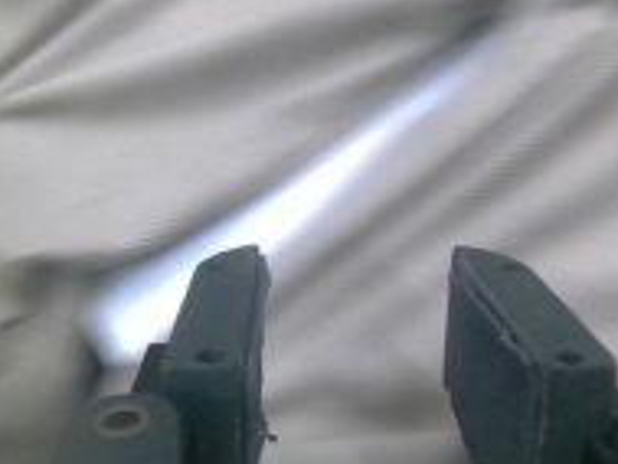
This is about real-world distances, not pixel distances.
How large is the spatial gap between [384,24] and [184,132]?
6.0 centimetres

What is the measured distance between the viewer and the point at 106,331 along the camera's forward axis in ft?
0.542

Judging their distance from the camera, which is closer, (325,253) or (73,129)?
(325,253)

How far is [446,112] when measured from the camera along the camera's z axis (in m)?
0.174

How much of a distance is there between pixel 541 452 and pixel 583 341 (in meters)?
0.012

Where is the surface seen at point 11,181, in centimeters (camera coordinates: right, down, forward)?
(-8.0, -1.4, 18.9)

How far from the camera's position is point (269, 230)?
16.9 centimetres

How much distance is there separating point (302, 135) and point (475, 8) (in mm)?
57

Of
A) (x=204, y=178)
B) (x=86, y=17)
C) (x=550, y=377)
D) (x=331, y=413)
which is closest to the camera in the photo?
(x=550, y=377)

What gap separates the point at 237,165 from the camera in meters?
0.179

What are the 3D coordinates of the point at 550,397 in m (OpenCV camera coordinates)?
(0.024, 0.016, 0.070)

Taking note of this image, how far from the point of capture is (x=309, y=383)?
0.148 meters

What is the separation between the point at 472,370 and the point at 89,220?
11.8cm

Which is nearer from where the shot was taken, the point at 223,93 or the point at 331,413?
the point at 331,413

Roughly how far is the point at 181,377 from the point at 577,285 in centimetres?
10.0

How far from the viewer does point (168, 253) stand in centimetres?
17.1

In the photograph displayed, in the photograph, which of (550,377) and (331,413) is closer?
(550,377)

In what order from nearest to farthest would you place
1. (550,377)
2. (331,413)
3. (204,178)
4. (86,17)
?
(550,377), (331,413), (204,178), (86,17)

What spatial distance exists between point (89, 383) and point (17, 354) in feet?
0.070

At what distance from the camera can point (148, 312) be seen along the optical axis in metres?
0.164

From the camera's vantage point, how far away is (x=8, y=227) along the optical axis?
18.0 centimetres

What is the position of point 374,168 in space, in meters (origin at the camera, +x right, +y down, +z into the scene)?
(0.015, -0.015, 0.171)

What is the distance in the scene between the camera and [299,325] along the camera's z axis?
0.507ft
